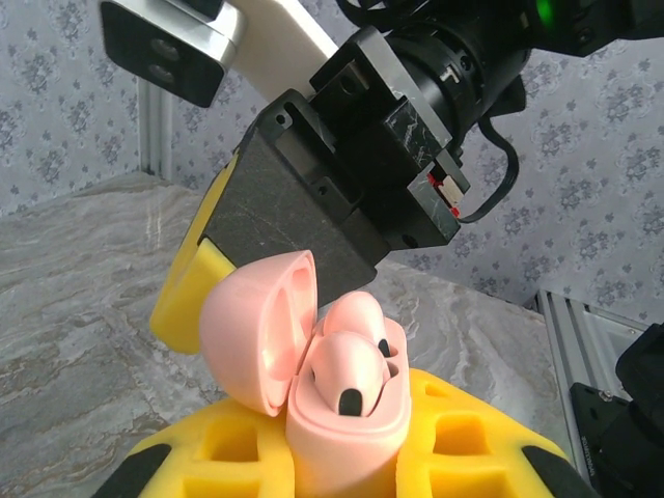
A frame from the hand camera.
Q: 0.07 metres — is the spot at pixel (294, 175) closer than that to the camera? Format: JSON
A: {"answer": false}
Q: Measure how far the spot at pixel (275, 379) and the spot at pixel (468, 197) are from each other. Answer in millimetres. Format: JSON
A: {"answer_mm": 618}
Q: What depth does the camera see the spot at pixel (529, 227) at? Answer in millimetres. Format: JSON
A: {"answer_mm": 626}
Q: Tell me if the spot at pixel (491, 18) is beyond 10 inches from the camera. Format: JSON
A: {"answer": false}
